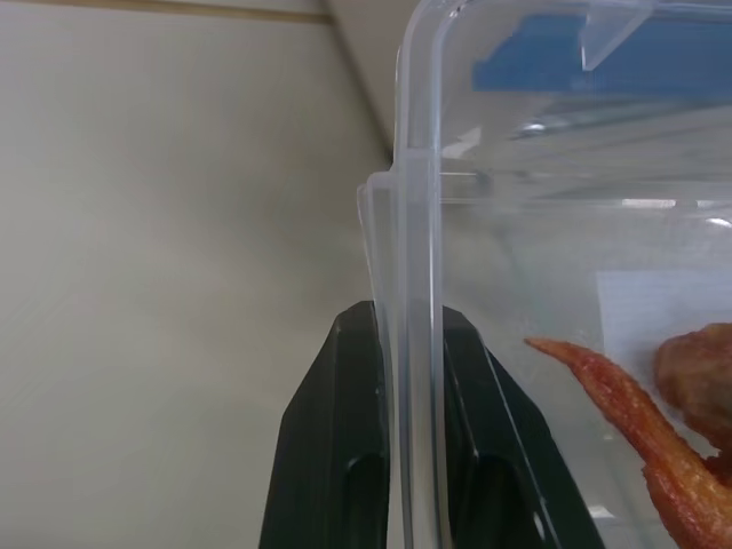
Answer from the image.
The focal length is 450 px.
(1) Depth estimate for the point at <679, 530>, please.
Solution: About 0.100 metres from the camera.
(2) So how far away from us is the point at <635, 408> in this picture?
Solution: That's 0.109 metres.
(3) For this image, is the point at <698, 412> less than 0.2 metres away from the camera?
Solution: yes
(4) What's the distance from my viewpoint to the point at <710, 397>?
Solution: Depth: 0.115 metres.
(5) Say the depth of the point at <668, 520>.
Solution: Depth: 0.102 metres.
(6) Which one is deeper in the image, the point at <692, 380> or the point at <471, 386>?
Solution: That would be the point at <692, 380>.
